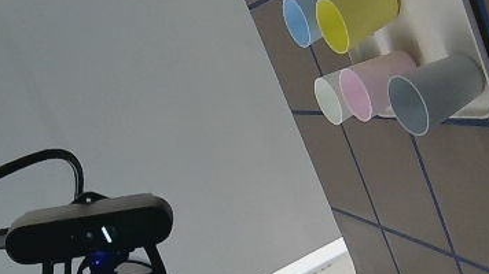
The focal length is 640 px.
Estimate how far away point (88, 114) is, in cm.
221.8
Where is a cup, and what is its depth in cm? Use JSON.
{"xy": [431, 93], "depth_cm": 70.9}
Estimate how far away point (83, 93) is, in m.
2.197
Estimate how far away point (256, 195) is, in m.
2.385
